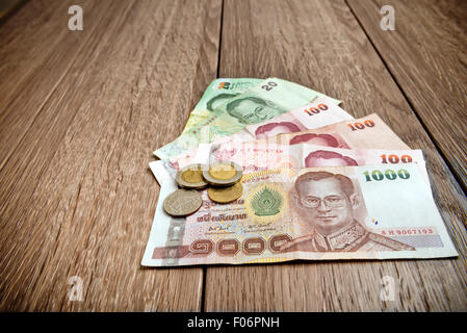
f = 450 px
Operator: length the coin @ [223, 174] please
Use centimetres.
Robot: 2.3
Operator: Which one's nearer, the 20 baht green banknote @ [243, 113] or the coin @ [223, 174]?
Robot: coin
